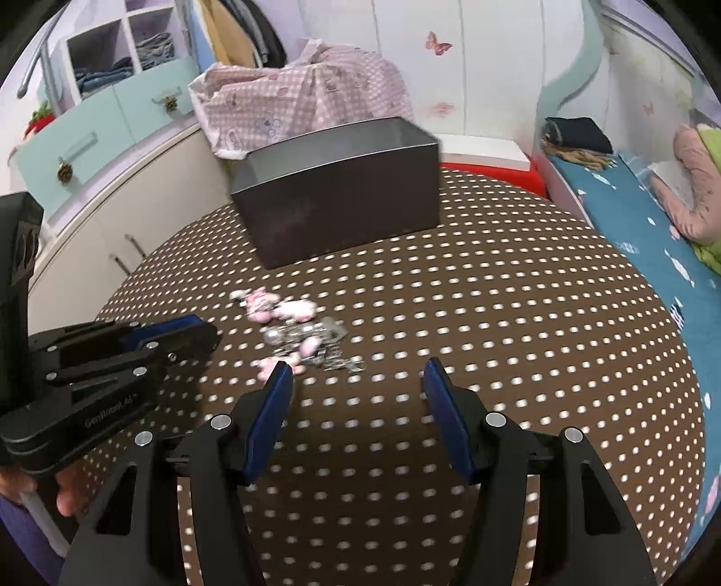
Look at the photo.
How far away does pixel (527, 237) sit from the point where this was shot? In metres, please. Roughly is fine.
0.18
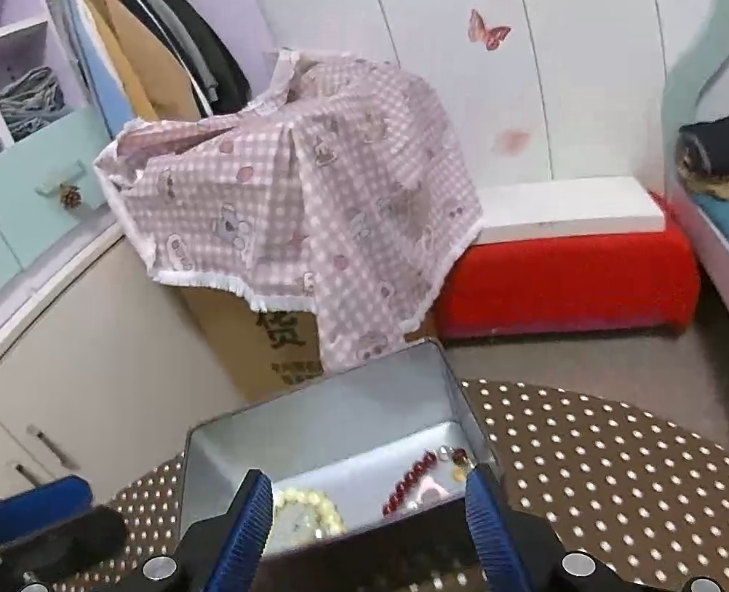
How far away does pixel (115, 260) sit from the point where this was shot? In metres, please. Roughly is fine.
0.82
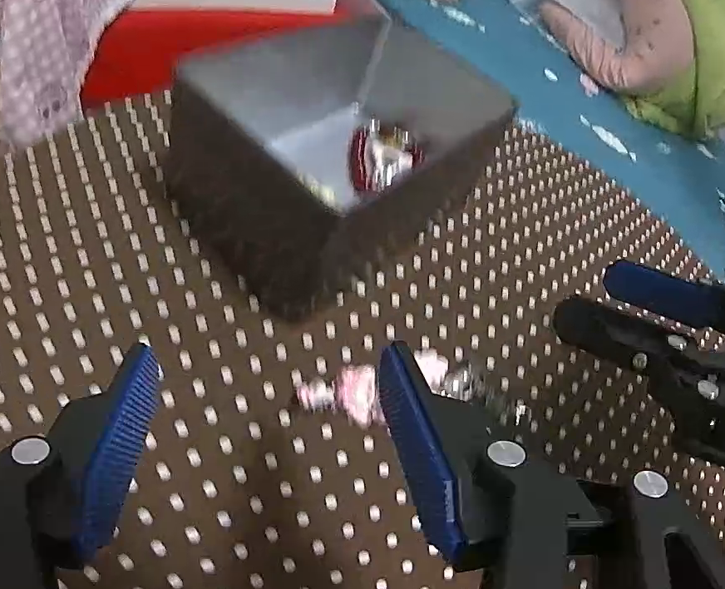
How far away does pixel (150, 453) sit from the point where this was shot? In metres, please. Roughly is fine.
0.16
